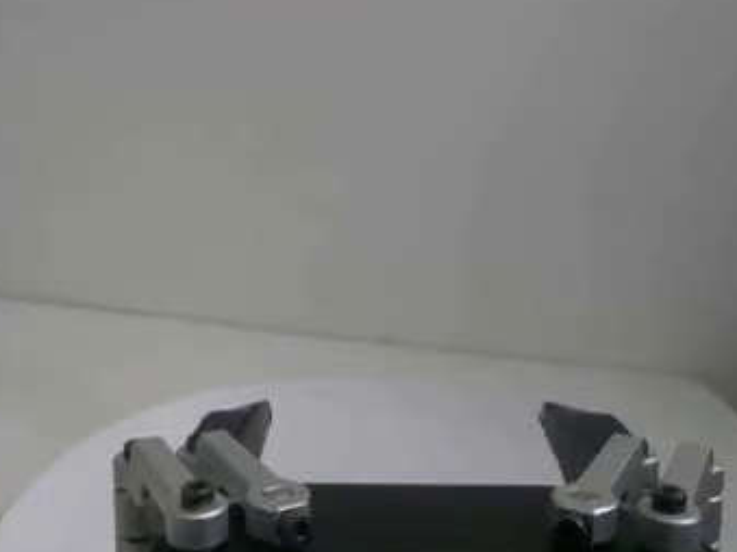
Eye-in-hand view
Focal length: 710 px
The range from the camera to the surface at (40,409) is 44 centimetres.
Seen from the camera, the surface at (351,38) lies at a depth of 54 centimetres.
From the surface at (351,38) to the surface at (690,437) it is 38 centimetres.
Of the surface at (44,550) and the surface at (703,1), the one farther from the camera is the surface at (703,1).
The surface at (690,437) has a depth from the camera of 50 centimetres.
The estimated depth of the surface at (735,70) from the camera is 54 centimetres.
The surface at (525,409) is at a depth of 51 centimetres.
